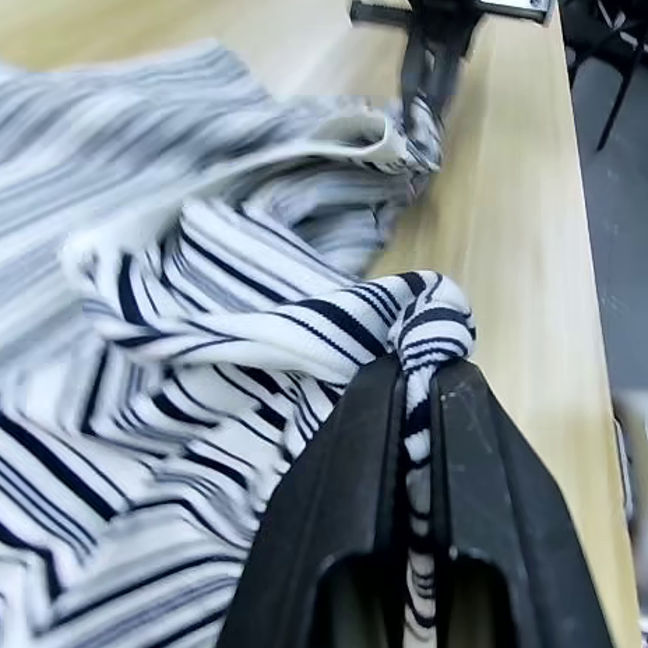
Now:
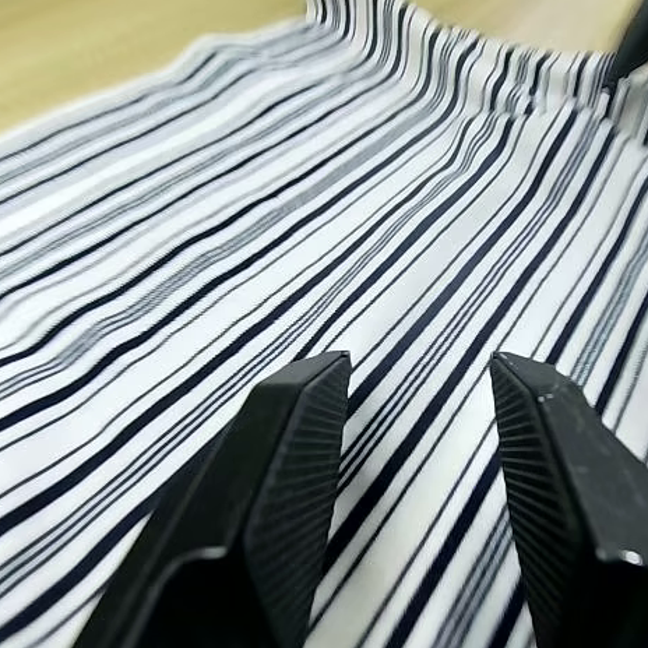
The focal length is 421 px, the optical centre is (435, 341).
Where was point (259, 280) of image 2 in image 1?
out of view
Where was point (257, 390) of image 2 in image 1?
on the gripper
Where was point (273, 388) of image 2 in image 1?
on the gripper
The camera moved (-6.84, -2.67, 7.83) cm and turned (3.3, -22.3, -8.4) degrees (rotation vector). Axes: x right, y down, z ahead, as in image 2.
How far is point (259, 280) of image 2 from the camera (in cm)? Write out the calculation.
Match in image 1: out of view, so can't triangulate
Depth by eye ≈ 13.7 cm
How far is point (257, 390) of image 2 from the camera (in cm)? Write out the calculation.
Match in image 1: it moves with the camera, so can't triangulate
Depth by eye ≈ 7.0 cm
